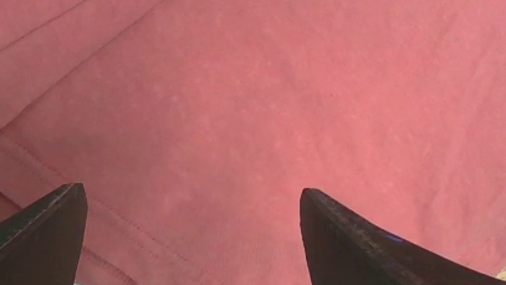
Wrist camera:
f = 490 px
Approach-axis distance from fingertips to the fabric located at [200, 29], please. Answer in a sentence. Projected onto the approach axis, the distance from the fingertips to the fabric located at [200, 29] comes to 8.5cm.
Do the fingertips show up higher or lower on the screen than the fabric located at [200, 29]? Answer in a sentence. The fingertips are lower in the image.
